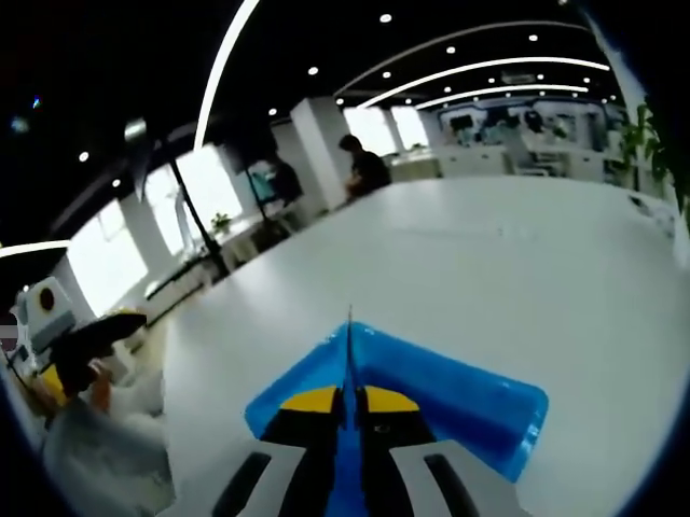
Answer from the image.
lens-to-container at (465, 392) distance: 120mm
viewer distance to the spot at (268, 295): 441mm
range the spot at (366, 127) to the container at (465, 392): 5620mm
